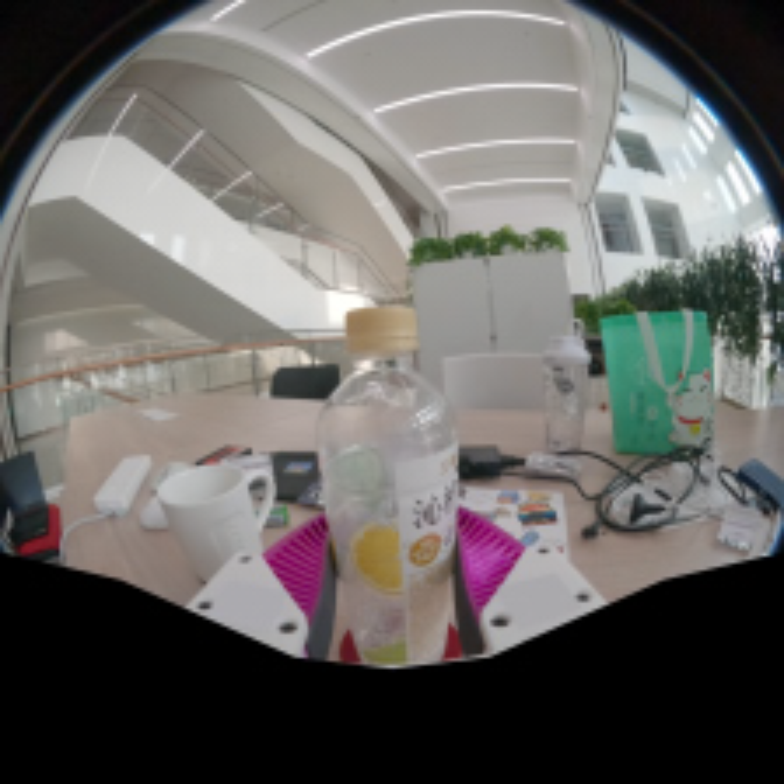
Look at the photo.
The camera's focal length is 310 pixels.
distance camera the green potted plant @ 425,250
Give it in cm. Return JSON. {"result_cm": 292.9}
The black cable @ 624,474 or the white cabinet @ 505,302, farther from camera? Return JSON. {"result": "white cabinet"}
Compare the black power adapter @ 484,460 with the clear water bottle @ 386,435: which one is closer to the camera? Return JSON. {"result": "clear water bottle"}
